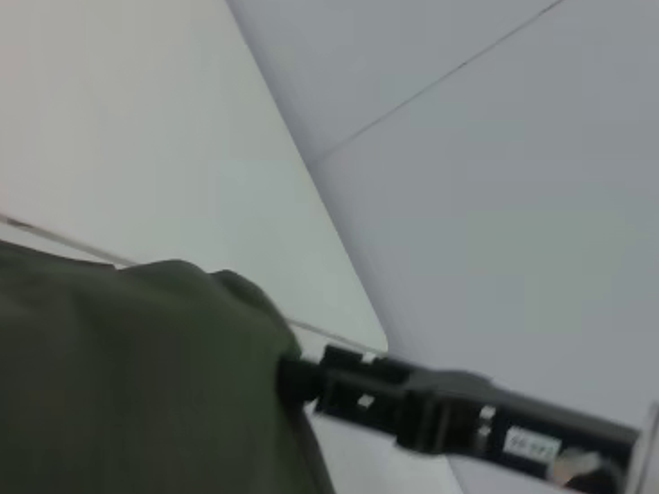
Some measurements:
> depth of the shirt at pixel (11, 462)
12.4 inches
> depth of the spot at pixel (437, 288)
36.2 inches
> depth of the spot at pixel (523, 164)
35.7 inches
> depth of the spot at pixel (643, 90)
34.4 inches
> depth of the spot at pixel (157, 297)
17.1 inches
